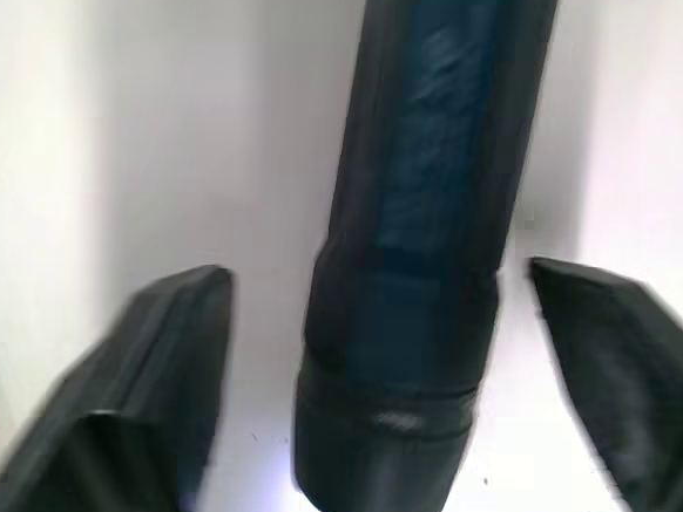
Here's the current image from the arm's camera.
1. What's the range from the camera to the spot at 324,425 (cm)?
8.7 cm
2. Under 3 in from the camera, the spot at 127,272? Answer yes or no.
no
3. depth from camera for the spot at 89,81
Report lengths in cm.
11.0 cm
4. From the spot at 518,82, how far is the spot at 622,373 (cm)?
4.8 cm
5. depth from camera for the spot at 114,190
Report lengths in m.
0.113 m
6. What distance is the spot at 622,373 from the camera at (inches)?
2.7 in
